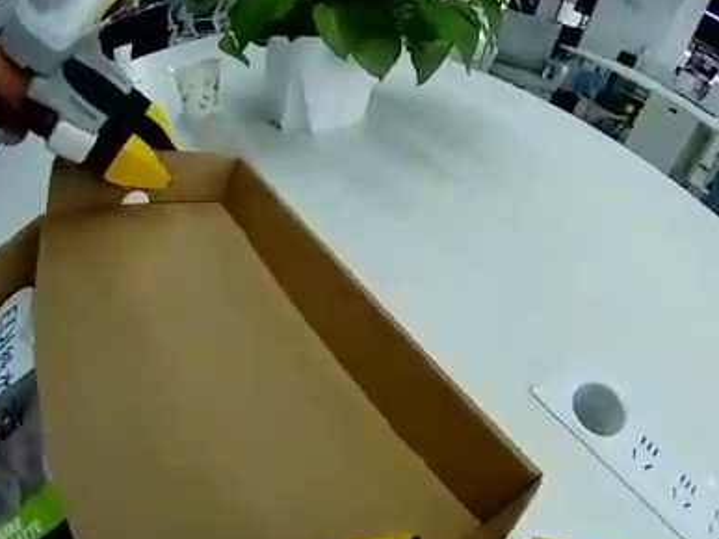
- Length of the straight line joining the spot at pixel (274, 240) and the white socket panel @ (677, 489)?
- Around 315 millimeters.
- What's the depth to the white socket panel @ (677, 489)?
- Around 160 millimeters.
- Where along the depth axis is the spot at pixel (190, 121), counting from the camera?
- Around 518 millimeters.
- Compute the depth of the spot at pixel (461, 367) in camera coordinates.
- Around 232 millimeters.
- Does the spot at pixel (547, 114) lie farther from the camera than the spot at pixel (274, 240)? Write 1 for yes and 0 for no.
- 1
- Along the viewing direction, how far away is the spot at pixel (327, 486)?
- Around 144 millimeters.
